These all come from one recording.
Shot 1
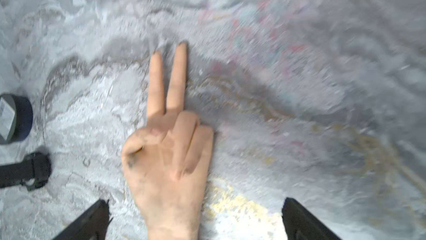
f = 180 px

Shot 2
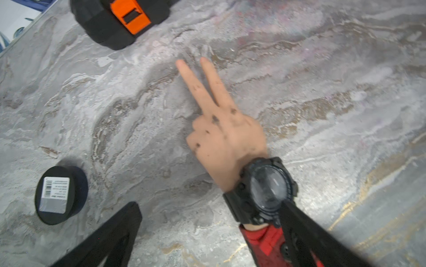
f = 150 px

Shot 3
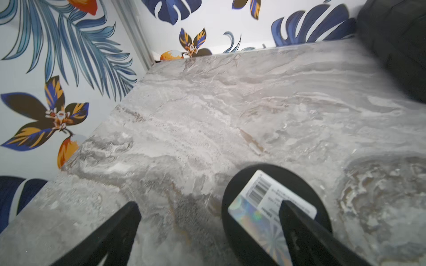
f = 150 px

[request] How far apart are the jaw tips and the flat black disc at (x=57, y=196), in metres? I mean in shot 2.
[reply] 0.276
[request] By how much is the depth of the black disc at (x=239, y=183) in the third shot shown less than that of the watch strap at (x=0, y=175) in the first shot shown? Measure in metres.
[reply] 0.093
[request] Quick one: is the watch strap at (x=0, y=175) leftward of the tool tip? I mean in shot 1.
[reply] Yep.
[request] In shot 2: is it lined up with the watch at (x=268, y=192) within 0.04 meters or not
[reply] Nope.
